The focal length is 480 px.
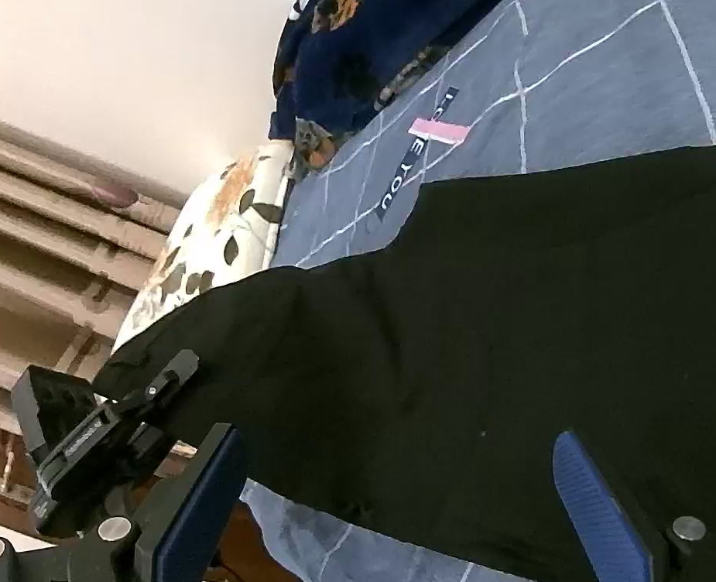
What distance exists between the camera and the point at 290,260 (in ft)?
2.298

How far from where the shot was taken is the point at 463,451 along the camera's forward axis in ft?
0.736

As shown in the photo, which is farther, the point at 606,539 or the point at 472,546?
the point at 472,546

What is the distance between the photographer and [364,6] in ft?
1.535

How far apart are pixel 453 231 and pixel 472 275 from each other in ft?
0.134

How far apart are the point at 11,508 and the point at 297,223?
1100 millimetres

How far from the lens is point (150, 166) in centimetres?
115.2

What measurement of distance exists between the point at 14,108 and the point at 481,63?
1.228m

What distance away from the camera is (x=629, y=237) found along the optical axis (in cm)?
17.7

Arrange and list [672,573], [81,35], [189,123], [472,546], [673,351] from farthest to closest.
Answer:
[189,123]
[81,35]
[472,546]
[673,351]
[672,573]

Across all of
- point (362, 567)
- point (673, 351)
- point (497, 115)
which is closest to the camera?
point (673, 351)

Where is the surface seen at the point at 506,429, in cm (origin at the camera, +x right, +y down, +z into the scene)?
(6.7, 6.3, 20.5)

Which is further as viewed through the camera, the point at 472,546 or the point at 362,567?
the point at 362,567

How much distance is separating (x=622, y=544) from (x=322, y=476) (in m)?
0.236

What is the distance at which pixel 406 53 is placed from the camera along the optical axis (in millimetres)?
480

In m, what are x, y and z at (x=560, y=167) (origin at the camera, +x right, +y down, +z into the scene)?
(0.114, -0.071, 0.248)

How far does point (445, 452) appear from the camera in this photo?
0.771 feet

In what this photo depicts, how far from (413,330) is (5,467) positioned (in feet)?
4.109

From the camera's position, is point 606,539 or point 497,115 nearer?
point 606,539

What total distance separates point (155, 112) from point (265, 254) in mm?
470

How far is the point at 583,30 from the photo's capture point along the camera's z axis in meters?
0.264

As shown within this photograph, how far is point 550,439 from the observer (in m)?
0.181

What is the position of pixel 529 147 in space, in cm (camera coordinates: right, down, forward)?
(10.8, -9.3, 28.1)
